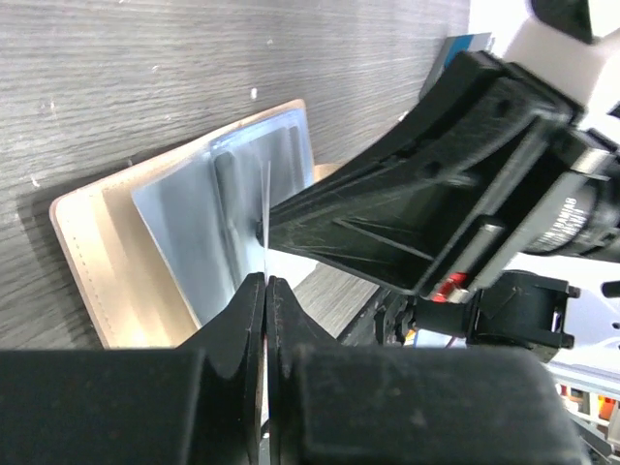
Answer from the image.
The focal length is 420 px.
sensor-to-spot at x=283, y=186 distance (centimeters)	22.3
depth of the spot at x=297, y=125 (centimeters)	23.1
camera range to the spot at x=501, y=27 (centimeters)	60.8
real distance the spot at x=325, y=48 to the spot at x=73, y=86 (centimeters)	17.1
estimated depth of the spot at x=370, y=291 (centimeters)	38.9
